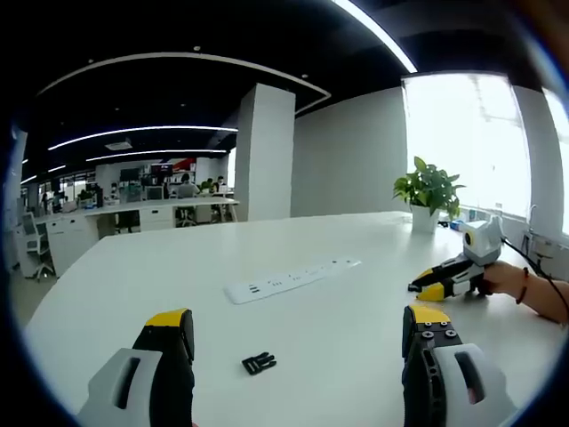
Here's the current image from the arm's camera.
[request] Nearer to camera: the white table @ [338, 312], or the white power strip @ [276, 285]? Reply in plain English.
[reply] The white table is in front.
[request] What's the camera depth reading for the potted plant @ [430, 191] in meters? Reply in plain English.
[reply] I'd estimate 0.65 m.
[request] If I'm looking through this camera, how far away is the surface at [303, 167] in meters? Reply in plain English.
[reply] Somewhere near 3.61 m.
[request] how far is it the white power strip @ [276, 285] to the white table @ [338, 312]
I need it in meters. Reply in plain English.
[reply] That's roughly 0.12 m.
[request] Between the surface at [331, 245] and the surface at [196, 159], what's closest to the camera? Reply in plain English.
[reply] the surface at [331, 245]
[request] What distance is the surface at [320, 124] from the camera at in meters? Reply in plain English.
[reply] It's 3.12 m away.
